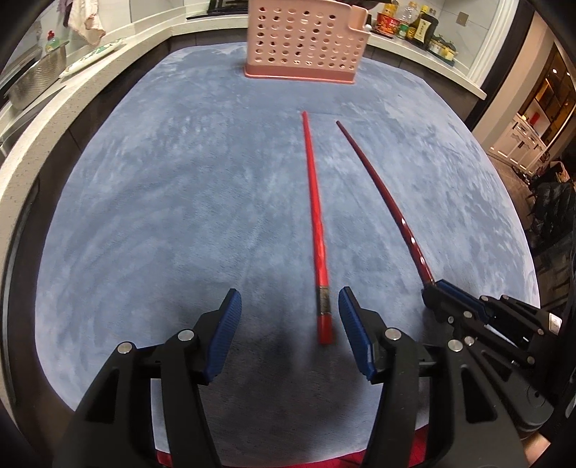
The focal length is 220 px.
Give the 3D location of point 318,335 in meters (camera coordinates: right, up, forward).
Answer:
(0.019, -0.067, 0.134)

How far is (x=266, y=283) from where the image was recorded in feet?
0.481

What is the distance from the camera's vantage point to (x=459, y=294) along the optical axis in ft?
0.412

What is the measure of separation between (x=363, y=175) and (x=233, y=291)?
161 millimetres

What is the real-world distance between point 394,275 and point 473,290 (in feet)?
0.352

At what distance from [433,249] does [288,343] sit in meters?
0.154

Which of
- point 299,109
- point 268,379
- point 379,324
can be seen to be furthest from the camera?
point 299,109

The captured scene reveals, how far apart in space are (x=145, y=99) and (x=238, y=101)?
0.155 meters

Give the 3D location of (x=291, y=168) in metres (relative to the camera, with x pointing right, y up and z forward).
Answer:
(0.003, 0.059, 0.194)

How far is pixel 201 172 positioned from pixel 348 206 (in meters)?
0.132

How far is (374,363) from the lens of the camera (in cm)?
6.5

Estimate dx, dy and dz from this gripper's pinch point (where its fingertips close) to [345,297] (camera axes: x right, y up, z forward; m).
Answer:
(0.029, 0.002, -0.023)

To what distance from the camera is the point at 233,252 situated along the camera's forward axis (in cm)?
15.3

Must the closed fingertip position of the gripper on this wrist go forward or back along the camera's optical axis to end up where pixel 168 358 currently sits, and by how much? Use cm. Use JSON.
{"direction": "back", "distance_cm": 7.0}

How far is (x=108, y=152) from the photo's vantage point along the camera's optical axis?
0.185 metres

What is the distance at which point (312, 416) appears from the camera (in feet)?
0.357

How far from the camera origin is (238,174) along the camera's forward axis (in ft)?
0.605

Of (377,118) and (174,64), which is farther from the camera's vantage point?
(174,64)

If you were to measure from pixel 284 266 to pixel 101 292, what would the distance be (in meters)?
0.149

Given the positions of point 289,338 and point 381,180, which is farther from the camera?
point 381,180

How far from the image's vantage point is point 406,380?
0.166 ft

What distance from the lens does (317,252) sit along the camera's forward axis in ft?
0.519

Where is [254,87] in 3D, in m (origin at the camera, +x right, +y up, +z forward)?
(-0.047, 0.204, 0.259)

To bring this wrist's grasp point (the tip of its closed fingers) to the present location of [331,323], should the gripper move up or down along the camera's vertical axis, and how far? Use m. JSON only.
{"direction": "down", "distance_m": 0.025}

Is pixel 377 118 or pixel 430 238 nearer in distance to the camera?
pixel 430 238

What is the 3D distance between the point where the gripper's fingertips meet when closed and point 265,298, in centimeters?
2.1

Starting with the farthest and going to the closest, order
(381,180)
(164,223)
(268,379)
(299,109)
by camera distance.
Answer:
(299,109) → (381,180) → (164,223) → (268,379)
